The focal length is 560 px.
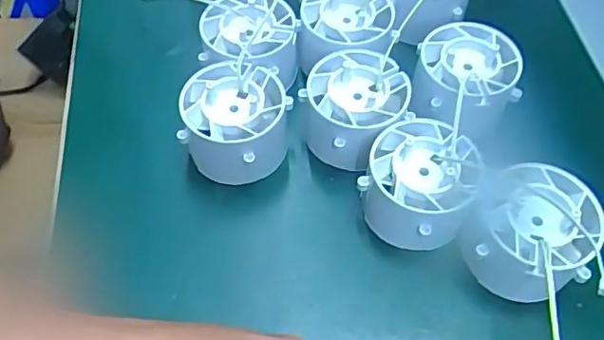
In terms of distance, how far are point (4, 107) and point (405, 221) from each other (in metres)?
0.691

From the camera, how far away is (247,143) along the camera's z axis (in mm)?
252

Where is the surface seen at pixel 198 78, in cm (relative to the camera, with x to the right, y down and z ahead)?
(-5.0, -4.4, 27.2)

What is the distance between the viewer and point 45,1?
1.201 meters

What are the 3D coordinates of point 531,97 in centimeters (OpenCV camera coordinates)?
(18.4, -5.8, 45.2)

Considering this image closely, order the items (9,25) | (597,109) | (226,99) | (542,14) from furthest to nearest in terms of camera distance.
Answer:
(9,25) > (597,109) > (542,14) > (226,99)

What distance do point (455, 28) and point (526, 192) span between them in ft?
0.323

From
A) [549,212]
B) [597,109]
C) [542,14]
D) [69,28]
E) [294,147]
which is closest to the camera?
[549,212]

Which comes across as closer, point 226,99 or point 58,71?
point 226,99

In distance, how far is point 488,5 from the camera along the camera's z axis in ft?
1.263

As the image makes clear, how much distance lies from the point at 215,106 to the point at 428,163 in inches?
4.06

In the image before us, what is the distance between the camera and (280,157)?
11.30 inches

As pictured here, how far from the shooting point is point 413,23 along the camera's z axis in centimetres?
30.4

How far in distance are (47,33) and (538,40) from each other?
1.724 feet

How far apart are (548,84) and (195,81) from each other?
0.300 meters

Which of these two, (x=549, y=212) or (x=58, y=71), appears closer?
(x=549, y=212)

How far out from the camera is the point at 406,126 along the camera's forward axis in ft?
0.841

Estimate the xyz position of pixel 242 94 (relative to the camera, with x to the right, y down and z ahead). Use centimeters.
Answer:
(-2.9, -3.6, 27.1)

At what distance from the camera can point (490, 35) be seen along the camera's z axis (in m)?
0.288

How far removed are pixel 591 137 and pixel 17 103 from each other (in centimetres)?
69.1

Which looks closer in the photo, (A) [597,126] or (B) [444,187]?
(B) [444,187]

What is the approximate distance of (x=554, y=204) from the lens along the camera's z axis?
9.26 inches

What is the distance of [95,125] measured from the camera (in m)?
0.309
